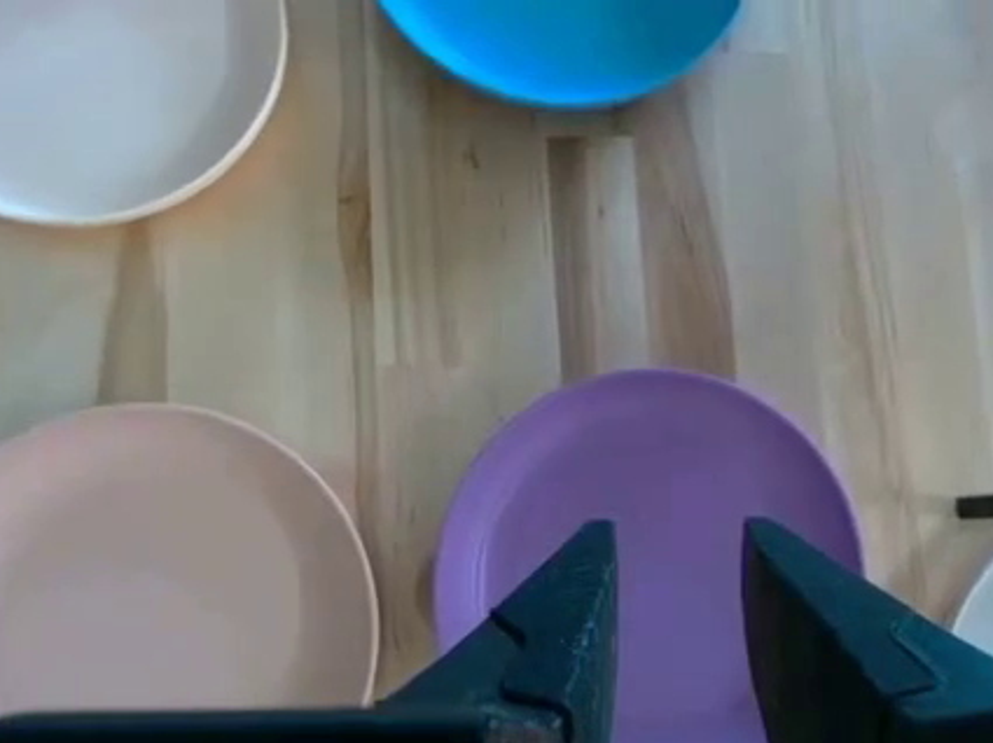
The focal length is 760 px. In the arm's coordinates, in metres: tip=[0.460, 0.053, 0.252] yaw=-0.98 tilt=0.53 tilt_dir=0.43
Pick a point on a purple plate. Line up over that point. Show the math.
Purple plate: pixel (653, 452)
Spot straight below the gripper: (583, 547)
Error right in the picture ≈ 0.033 m
Error up in the picture ≈ 0.045 m
Picture right, in the arm's axes = (cos(yaw), sin(yaw)) = (cos(-0.98), sin(-0.98)) = (0.557, -0.830)
Picture up, in the arm's axes = (-sin(yaw), cos(yaw)) = (0.830, 0.557)
Move = error right × picture right + error up × picture up = 0.033 × (0.557, -0.830) + 0.045 × (0.830, 0.557) = (0.056, -0.002) m
Target = tip + move = (0.460, 0.053) + (0.056, -0.002) = (0.516, 0.051) m
Length of the move = √(0.056² + (-0.002)²) = 0.056 m
Lined up already (within 0.02 m)? 0.056 ≥ 0.02, so no
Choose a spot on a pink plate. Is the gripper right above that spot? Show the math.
Pink plate: pixel (127, 573)
Spot straight below the gripper: (583, 547)
Error right in the picture ≈ -0.202 m
Error up in the picture ≈ -0.012 m
Picture right, in the arm's axes = (cos(yaw), sin(yaw)) = (cos(-0.98), sin(-0.98)) = (0.557, -0.830)
Picture up, in the arm's axes = (-sin(yaw), cos(yaw)) = (0.830, 0.557)
Move = error right × picture right + error up × picture up = -0.202 × (0.557, -0.830) + (-0.012) × (0.830, 0.557) = (-0.122, 0.161) m
Target = tip + move = (0.460, 0.053) + (-0.122, 0.161) = (0.338, 0.214) m
Length of the move = √((-0.122)² + 0.161²) = 0.202 m
Lined up (within 0.02 m)? 0.202 ≥ 0.02, so no
